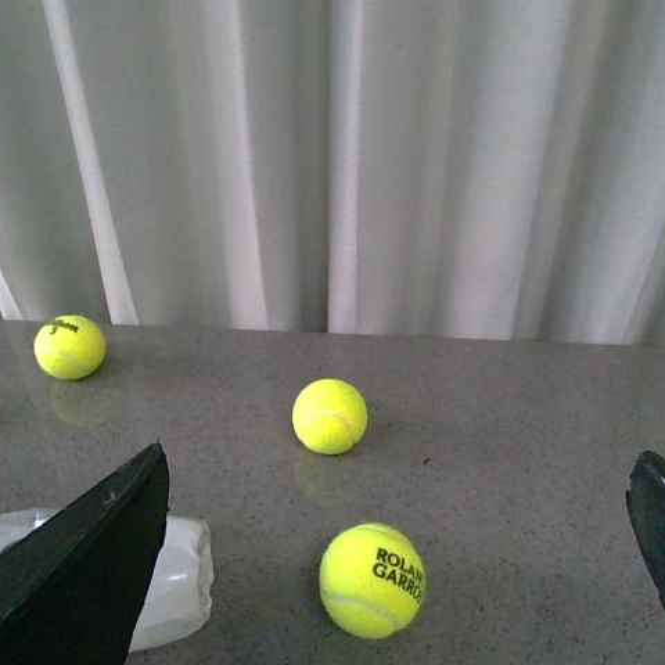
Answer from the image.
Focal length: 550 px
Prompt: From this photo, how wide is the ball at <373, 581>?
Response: approximately 6.7 cm

